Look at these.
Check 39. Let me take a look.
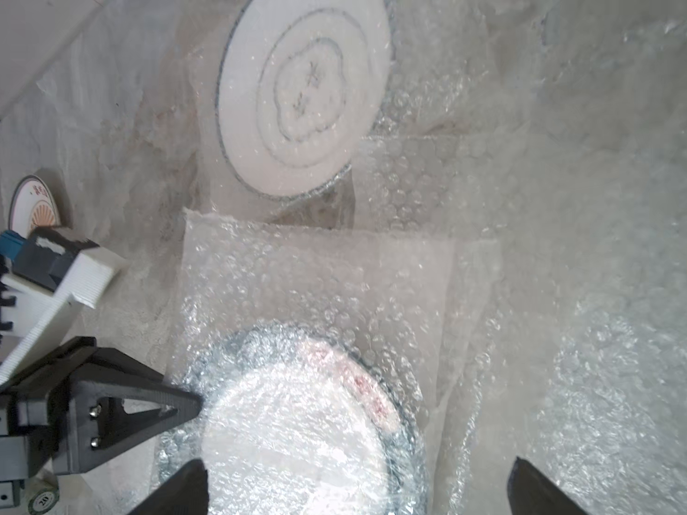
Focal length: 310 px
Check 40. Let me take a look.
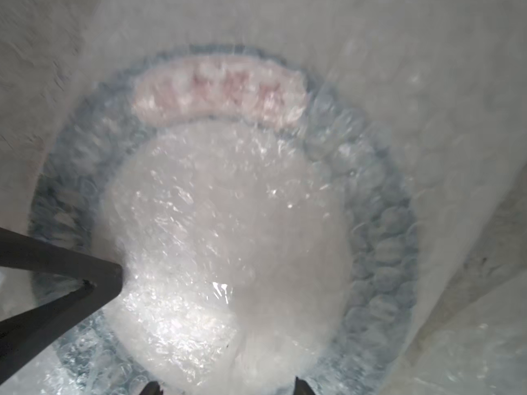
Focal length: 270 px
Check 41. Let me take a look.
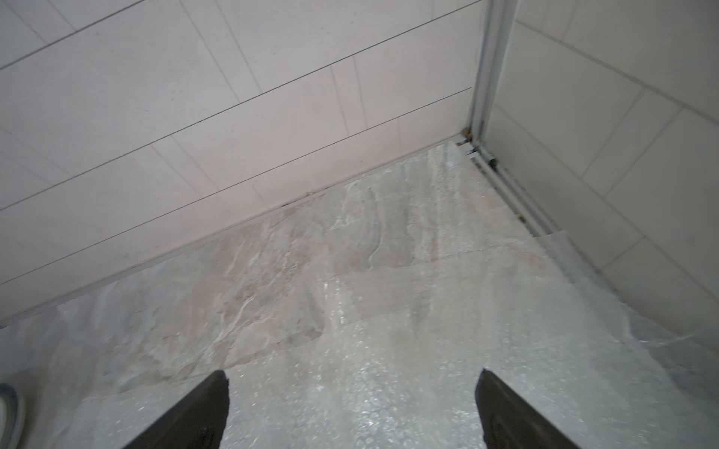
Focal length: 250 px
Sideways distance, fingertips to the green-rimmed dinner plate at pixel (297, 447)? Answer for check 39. Left 4.9 cm
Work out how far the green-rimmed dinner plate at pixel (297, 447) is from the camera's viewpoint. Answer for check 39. 24.5 cm
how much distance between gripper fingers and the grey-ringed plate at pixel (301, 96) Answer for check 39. 28.4 cm
